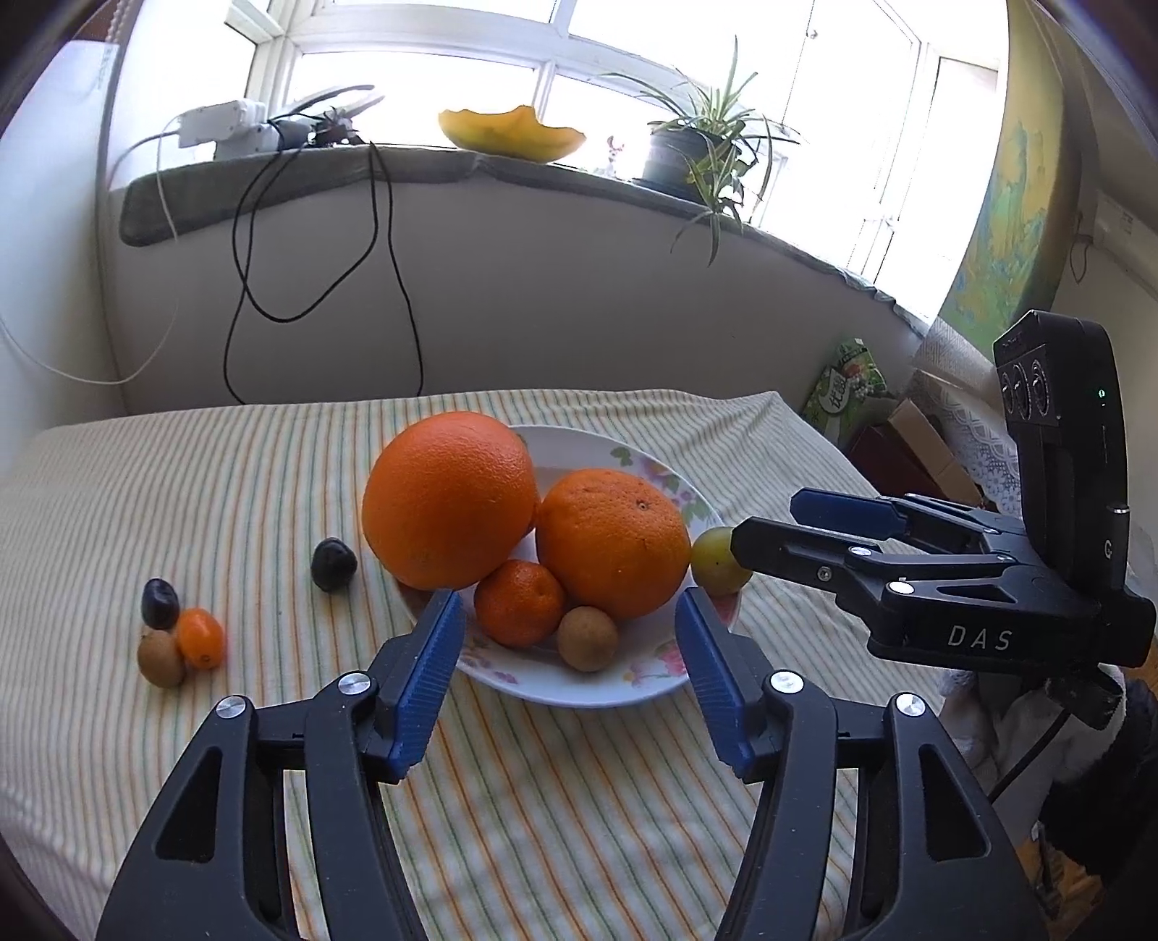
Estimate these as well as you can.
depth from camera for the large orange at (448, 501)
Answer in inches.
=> 5.8 inches
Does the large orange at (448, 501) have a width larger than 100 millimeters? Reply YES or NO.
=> NO
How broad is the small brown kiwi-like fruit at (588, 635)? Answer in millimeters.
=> 25 millimeters
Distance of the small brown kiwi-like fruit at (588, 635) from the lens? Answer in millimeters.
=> 169 millimeters
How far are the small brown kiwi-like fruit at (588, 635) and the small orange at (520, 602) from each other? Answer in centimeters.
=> 3.0 centimeters
